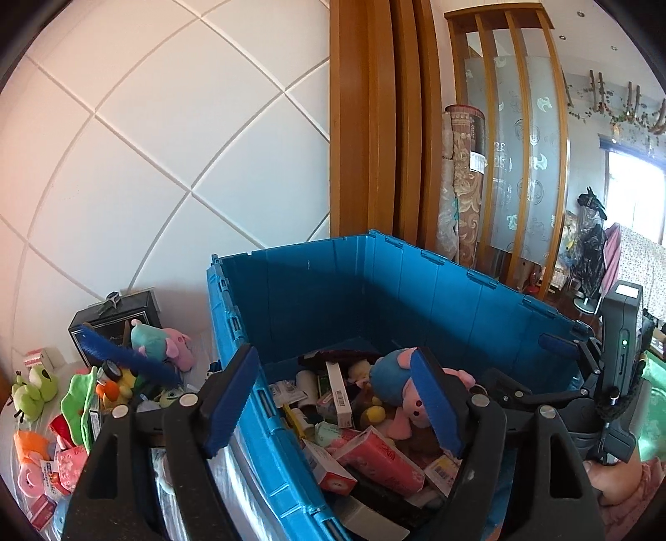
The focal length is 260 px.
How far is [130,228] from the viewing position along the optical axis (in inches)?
21.20

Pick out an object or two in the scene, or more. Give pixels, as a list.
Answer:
- green frog plush [31, 391]

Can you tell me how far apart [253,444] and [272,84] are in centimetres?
86.5

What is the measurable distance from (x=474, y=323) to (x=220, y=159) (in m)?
0.744

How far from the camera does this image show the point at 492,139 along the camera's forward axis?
3.282 ft

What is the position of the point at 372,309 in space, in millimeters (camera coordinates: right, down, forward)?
(108, 74, 667)

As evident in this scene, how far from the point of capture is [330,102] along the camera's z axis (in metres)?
0.662

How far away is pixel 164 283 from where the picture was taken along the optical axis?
649mm

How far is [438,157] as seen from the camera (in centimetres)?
88.5

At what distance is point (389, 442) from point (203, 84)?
929mm

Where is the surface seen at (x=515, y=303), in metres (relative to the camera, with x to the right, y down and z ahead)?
(0.287, 0.034, 0.325)

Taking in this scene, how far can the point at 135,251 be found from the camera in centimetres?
56.7

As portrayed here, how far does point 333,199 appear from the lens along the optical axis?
0.785 meters

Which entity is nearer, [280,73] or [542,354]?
[542,354]

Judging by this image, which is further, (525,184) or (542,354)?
(525,184)

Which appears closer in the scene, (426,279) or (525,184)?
(426,279)

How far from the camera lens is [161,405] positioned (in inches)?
16.20

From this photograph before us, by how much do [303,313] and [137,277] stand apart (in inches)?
20.05
